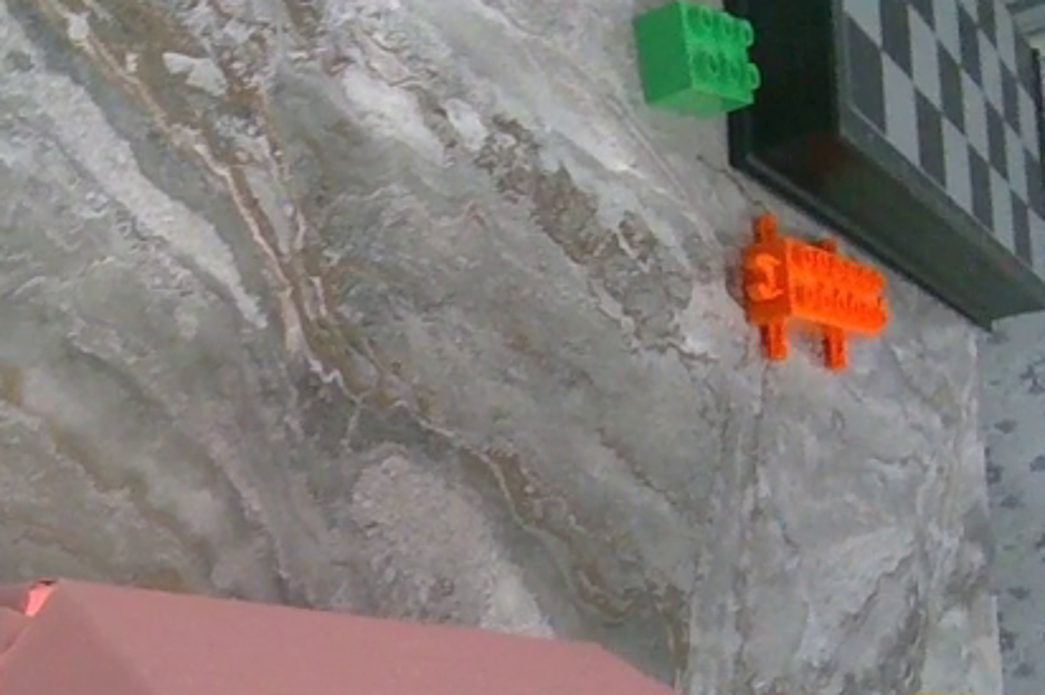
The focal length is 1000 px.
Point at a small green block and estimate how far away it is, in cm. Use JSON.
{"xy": [696, 54], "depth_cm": 34.9}
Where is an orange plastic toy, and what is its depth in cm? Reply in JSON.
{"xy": [815, 287], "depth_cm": 40.4}
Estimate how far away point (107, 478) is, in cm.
20.1
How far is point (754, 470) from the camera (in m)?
0.401
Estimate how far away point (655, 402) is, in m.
0.350
